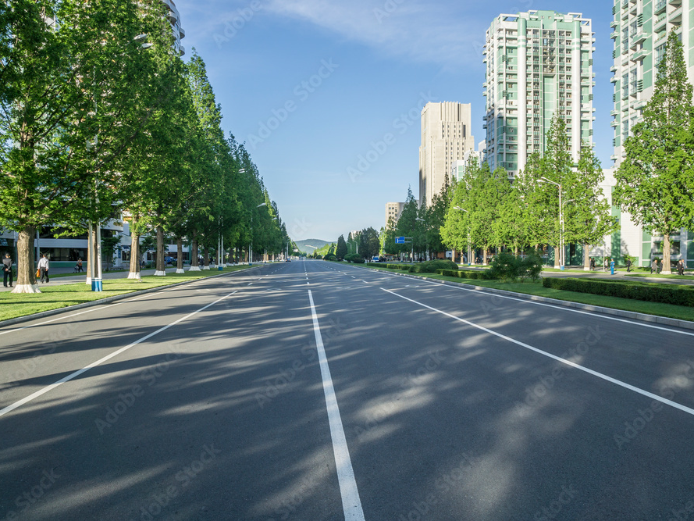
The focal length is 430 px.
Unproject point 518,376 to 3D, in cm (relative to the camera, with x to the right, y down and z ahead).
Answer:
(249, 168, 637)

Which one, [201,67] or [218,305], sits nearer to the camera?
[218,305]

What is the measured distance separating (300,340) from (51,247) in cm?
6829

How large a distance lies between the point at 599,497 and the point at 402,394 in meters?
2.57

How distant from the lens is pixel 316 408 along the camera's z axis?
16.4ft

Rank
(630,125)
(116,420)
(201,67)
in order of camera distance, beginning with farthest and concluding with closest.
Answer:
1. (630,125)
2. (201,67)
3. (116,420)

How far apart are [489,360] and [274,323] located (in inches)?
230

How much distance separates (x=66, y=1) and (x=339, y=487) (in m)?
22.1

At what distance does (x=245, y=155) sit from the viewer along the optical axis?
7116 centimetres

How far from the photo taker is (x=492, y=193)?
62.5 metres

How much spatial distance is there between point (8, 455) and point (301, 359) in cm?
421

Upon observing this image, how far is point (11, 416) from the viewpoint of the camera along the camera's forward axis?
15.4 feet

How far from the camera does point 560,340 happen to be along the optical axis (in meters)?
9.17

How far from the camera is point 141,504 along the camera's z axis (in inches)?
121

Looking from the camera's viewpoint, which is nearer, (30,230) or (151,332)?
(151,332)

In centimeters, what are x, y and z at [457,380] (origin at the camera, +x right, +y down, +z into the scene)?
(154, 168, 612)

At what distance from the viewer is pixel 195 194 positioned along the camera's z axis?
37.9 metres

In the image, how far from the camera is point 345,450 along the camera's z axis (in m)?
3.90

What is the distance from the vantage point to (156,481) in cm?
338

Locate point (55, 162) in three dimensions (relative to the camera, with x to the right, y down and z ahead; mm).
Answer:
(-11833, -3986, 17363)

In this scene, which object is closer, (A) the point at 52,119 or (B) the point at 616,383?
(B) the point at 616,383

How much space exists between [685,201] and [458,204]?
36.1 meters

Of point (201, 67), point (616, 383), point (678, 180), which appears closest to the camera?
point (616, 383)
